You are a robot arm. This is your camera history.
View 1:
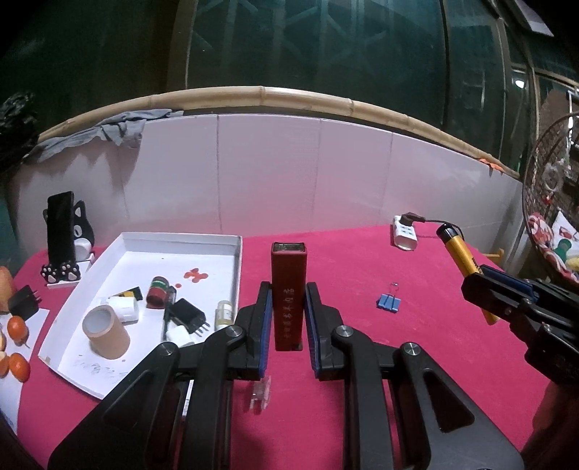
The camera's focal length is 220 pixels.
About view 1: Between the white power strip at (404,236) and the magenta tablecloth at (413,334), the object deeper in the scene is the white power strip.
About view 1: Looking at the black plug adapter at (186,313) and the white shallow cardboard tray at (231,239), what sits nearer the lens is the black plug adapter.
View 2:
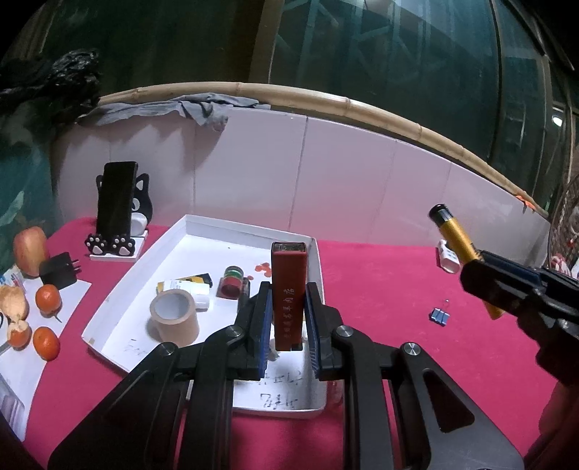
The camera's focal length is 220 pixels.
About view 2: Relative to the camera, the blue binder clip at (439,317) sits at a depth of 29.0 cm.
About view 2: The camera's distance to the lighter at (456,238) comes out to 10.0 cm.
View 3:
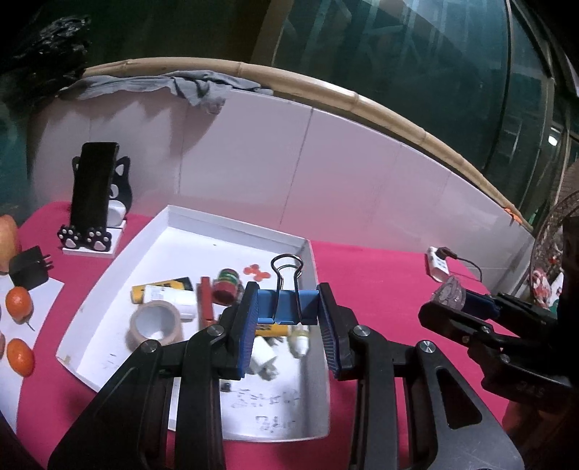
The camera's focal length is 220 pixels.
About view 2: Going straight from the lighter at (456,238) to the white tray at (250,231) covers 34.5 cm.
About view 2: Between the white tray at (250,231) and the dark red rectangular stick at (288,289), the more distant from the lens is the white tray.
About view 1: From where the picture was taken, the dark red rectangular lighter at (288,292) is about 11.1 cm away.
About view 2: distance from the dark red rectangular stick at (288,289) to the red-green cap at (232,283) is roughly 18.6 cm
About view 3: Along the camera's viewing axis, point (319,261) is 40.1 cm out.
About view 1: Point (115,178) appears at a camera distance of 32.1 cm.
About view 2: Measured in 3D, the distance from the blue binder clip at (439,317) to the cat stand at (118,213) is 57.0 cm.
